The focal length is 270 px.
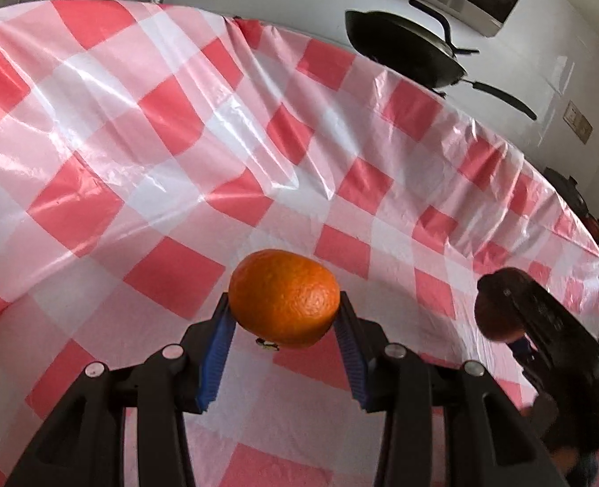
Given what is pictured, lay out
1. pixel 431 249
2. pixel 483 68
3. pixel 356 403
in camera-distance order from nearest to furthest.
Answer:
pixel 356 403, pixel 431 249, pixel 483 68

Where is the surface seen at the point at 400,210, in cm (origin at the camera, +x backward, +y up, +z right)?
(-33.5, 4.2, 13.1)

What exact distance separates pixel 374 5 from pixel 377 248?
2.709 ft

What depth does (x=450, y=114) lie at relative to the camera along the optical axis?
0.252 meters

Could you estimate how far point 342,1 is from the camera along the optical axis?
1.999 ft

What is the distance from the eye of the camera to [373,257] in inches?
11.09

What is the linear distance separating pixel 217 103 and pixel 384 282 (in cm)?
24.2

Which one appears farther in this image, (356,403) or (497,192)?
(497,192)

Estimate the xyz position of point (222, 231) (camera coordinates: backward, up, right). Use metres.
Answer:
(-0.232, 0.010, -0.067)

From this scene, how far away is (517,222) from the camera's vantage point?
0.951 ft

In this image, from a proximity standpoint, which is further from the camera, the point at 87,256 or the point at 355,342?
the point at 87,256

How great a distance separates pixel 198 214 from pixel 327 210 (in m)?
0.146

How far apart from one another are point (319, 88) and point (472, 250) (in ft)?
0.982

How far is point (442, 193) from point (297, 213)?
18.4 cm

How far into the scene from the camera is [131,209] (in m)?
0.192

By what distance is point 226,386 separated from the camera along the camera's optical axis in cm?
14.0

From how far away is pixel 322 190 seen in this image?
1.070 feet

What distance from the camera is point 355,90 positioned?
0.895 feet

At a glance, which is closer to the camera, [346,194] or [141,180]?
[141,180]

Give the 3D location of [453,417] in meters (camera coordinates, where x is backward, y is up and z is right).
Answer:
(-0.055, -0.048, 0.042)

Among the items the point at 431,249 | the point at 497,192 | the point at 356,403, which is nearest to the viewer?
the point at 356,403

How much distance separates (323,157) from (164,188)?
0.625 ft

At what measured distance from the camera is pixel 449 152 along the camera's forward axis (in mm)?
274
